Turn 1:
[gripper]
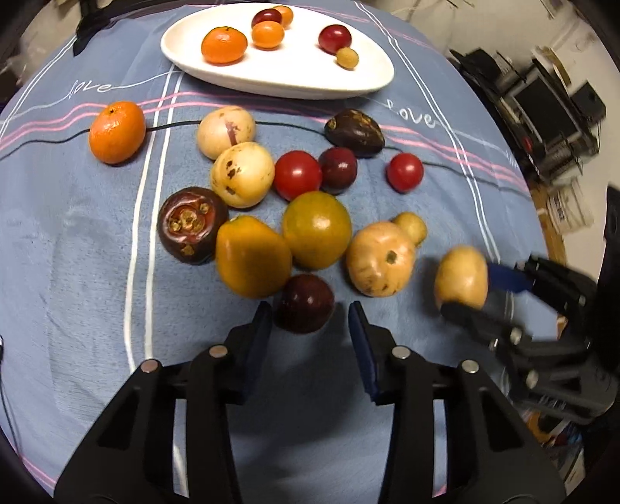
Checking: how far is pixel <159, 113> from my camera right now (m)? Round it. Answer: About 0.14 metres.
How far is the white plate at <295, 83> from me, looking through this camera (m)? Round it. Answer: About 0.14 metres.
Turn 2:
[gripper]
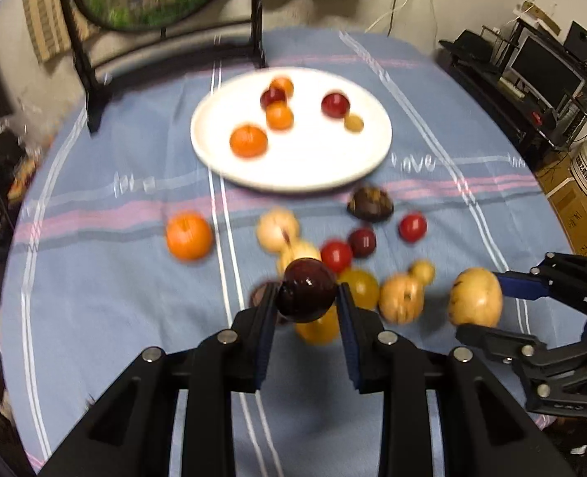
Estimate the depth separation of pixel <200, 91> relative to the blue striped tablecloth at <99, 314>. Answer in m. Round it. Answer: About 0.17 metres.
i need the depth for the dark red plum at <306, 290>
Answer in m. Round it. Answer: About 0.11 metres.
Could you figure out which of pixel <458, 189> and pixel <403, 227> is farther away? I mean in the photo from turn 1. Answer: Pixel <458, 189>.
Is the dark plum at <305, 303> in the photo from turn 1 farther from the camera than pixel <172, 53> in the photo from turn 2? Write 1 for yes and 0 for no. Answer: 0
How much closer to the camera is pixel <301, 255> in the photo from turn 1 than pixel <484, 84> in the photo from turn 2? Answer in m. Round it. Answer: 0.59 metres.
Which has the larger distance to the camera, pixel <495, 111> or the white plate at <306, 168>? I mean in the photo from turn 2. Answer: Pixel <495, 111>.
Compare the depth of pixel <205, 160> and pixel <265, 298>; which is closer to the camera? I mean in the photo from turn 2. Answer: Pixel <265, 298>.
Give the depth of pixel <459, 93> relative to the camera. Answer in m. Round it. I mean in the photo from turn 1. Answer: About 0.29 metres.
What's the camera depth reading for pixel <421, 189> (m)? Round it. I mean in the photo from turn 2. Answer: About 0.28 metres.
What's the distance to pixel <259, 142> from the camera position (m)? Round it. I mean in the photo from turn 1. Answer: About 0.16 metres.
